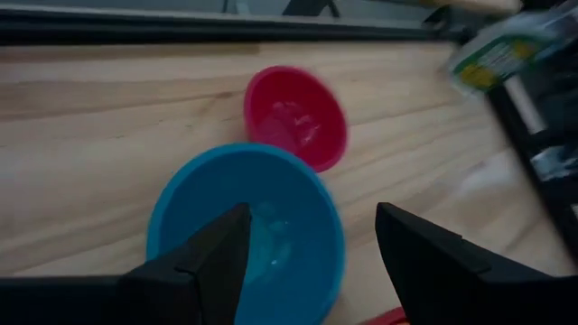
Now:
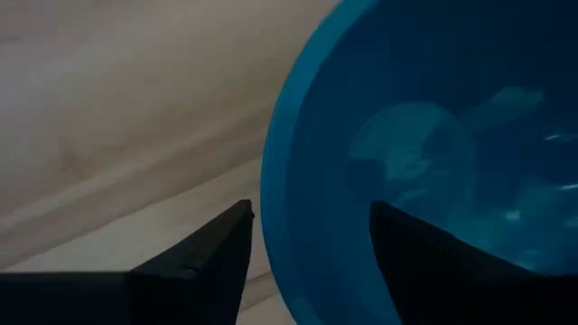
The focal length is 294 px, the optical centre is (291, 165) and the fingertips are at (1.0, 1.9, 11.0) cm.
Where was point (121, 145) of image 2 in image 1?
[51, 215]
